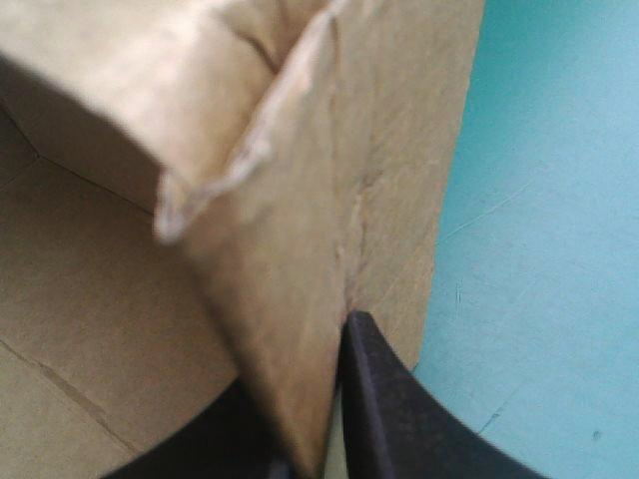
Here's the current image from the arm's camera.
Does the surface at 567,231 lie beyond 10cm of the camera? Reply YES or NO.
YES
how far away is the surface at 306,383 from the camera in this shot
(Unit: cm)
7.8cm
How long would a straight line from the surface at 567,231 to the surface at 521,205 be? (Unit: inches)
1.0in
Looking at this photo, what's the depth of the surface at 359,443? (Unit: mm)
80mm
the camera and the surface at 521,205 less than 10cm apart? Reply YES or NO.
NO
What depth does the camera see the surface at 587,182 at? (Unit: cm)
25.6cm
